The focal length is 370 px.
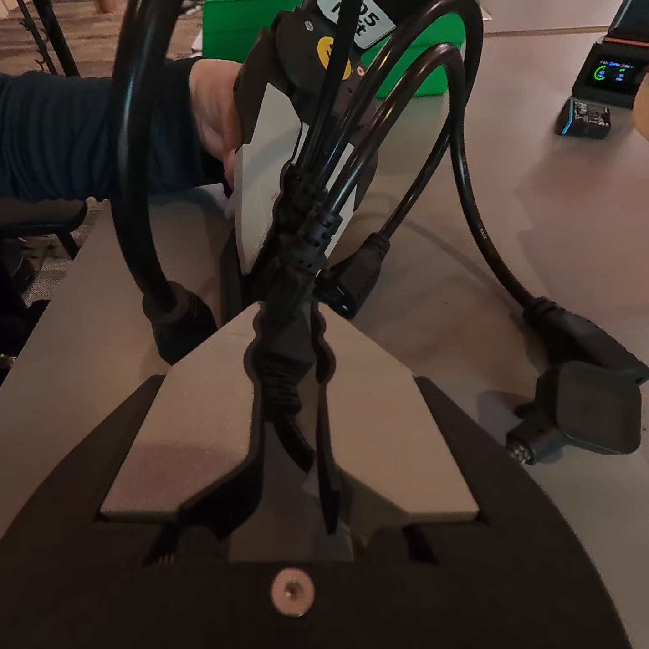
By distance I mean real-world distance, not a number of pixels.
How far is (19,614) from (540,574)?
75mm

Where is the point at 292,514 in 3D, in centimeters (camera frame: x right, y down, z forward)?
(-1.5, 8.6, 16.0)

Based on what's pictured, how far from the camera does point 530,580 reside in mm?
56

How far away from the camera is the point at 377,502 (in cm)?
6.6

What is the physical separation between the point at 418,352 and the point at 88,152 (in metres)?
0.310

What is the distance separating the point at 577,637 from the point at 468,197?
0.758 ft

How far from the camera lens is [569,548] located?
0.061 m

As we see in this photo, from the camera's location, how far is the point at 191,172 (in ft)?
0.979

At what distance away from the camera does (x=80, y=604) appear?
4.4 centimetres

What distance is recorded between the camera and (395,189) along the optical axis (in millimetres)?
335

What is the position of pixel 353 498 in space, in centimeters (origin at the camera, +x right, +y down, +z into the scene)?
(0.5, 3.3, 6.9)

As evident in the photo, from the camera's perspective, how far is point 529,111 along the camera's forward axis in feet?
1.431

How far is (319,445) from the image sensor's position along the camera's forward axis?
0.255ft

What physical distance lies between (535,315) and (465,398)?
67 mm

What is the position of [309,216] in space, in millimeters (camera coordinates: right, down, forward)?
(-8, -49, 170)

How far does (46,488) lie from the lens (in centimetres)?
6.1
